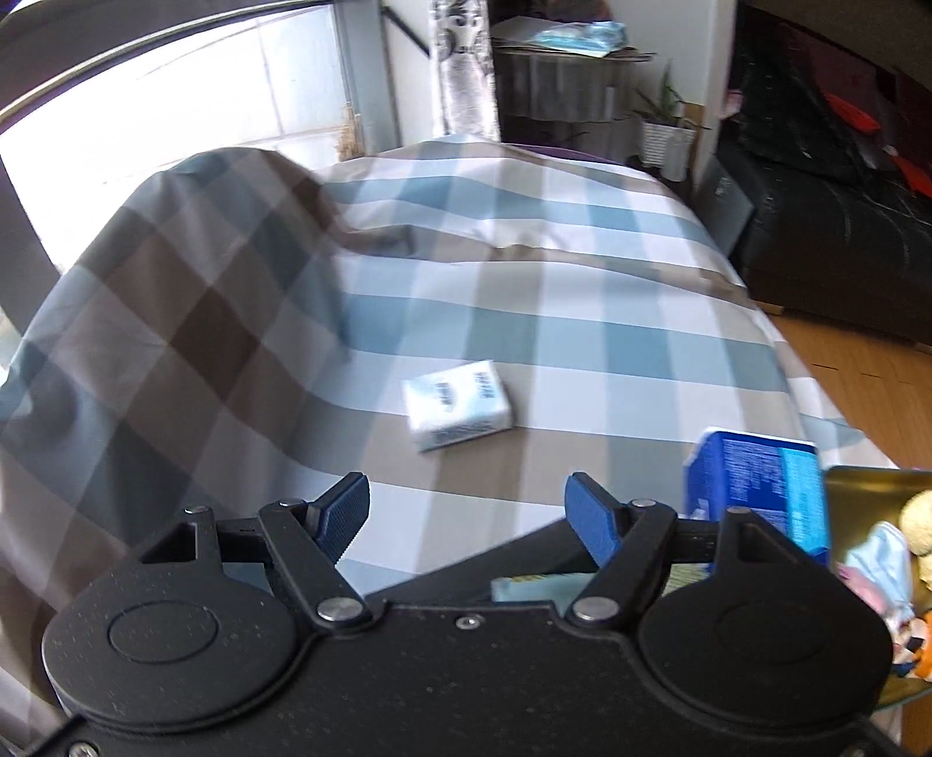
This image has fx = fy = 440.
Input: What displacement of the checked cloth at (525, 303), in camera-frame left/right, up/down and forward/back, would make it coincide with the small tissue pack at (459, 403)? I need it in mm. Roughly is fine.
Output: 59 millimetres to the left, 89 millimetres down, 94 millimetres back
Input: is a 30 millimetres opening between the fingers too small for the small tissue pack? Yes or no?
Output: Yes
